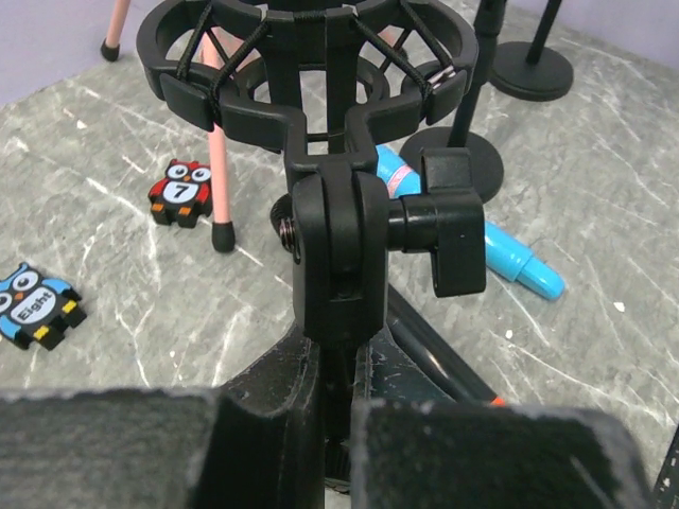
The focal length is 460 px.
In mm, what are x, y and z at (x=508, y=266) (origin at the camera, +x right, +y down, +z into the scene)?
(143, 10, 377)

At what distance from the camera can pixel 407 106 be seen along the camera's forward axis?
113 millimetres

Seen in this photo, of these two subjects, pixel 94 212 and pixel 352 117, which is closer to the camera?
pixel 352 117

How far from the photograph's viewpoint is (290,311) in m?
0.375

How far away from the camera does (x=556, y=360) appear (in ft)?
1.145

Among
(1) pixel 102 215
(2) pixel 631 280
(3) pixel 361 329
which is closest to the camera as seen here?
(3) pixel 361 329

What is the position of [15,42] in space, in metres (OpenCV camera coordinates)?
(-0.347, -0.227, 0.511)

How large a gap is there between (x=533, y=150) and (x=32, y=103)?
0.563 metres

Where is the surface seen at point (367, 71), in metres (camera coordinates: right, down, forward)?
(0.009, -0.057, 0.143)

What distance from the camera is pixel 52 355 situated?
35.3 centimetres

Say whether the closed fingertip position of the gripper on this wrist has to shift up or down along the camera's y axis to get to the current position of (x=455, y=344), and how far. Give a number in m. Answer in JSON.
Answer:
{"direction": "down", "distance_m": 0.053}

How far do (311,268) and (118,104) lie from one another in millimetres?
539

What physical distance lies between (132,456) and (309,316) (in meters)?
0.059

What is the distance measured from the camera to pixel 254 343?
35.9 cm

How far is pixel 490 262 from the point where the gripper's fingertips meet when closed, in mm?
270

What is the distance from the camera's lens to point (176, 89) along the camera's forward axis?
119 millimetres

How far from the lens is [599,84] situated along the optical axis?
57.6cm

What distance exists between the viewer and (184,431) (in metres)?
0.033

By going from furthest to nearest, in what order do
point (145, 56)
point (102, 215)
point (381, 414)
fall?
1. point (102, 215)
2. point (145, 56)
3. point (381, 414)

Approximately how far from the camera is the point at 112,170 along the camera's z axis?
1.543 feet

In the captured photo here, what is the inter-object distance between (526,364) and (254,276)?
23.3 cm

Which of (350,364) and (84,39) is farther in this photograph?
(84,39)

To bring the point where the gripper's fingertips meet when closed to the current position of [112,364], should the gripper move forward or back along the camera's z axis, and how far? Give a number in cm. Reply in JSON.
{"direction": "forward", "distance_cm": 20.0}

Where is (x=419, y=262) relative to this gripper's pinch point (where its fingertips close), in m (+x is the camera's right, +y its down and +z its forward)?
(0.068, -0.011, 0.255)

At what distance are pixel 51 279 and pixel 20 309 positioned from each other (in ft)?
0.097

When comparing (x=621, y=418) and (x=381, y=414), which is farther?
(x=621, y=418)

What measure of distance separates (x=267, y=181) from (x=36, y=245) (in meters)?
0.210
